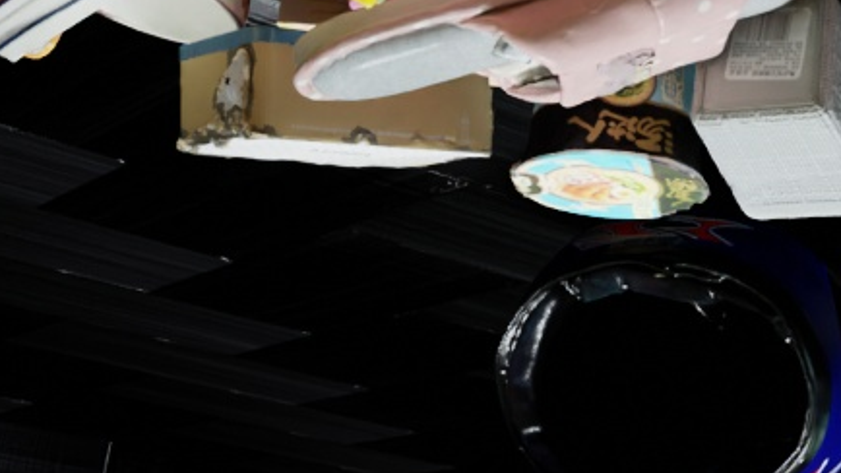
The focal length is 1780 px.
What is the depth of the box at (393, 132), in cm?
98.6
